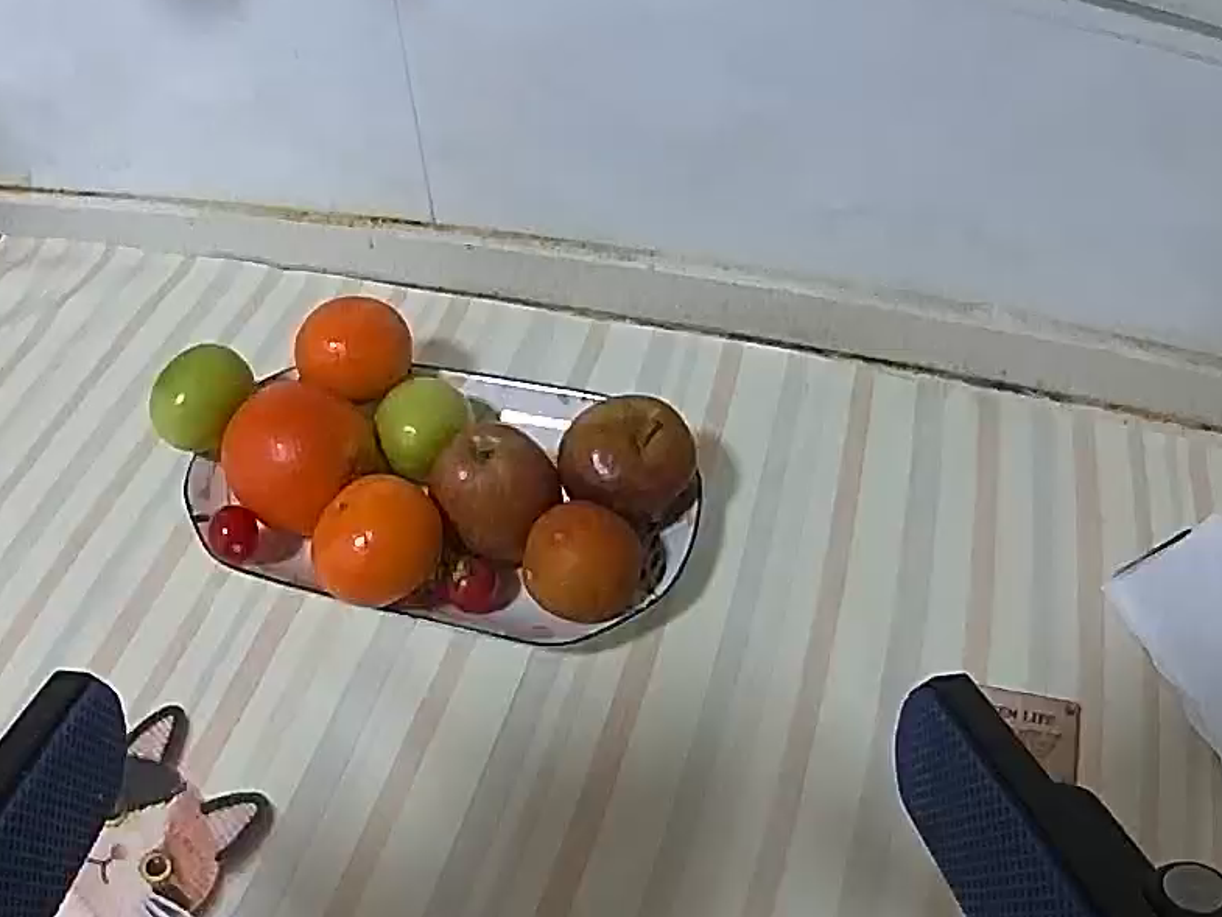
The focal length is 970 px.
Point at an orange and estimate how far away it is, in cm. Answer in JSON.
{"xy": [354, 346], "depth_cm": 50.8}
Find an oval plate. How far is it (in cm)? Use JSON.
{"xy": [665, 564], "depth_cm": 45.3}
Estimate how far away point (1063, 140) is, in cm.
42.7
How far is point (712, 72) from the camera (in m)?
0.48
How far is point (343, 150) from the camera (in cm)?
59.9
